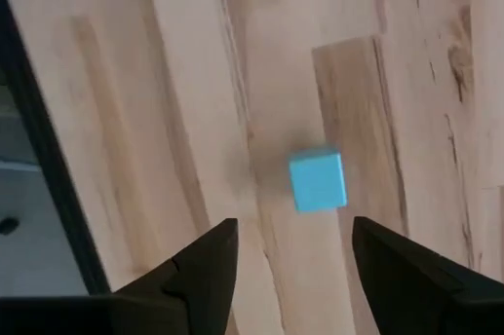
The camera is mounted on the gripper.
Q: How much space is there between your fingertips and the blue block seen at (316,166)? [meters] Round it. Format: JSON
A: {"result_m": 0.07}
